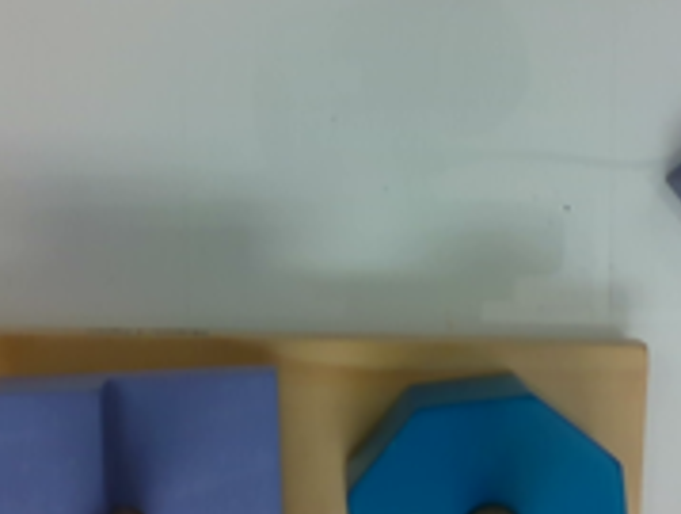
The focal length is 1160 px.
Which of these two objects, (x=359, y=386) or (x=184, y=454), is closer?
(x=184, y=454)

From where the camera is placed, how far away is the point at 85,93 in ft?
1.080

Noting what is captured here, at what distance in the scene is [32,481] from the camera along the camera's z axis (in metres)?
0.282

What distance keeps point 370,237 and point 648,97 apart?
0.090 m

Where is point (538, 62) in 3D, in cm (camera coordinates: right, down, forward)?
(5.6, -5.5, 33.0)

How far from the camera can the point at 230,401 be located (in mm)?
291

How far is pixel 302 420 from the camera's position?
1.058 feet

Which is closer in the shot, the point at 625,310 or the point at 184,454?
the point at 184,454

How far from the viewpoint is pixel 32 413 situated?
0.921 feet

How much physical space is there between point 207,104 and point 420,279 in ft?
0.257

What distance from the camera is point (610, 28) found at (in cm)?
33.0

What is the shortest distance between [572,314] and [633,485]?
51 millimetres

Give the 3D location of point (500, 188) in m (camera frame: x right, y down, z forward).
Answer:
(0.046, -0.020, 0.334)

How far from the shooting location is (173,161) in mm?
331

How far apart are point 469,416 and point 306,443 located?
0.053m

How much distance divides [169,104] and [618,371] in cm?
14.6

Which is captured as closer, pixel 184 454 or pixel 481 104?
pixel 184 454

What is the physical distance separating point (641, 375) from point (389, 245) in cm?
8.0

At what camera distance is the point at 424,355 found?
0.322 m

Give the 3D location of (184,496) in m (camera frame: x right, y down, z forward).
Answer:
(-0.038, 0.059, 0.292)

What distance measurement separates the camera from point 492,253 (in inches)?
13.20
